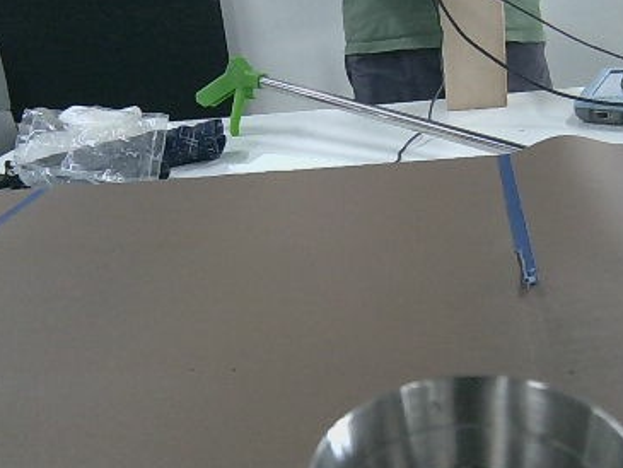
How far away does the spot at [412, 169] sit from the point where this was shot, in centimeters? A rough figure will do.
63 centimeters.
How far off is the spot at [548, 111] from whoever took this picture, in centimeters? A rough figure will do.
115 centimeters.
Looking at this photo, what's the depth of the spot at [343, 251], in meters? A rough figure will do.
0.49 meters.
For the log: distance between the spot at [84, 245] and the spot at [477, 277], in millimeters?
288 millimeters.
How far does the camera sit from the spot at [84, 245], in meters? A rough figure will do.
0.57 meters.
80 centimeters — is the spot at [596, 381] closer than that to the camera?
Yes.
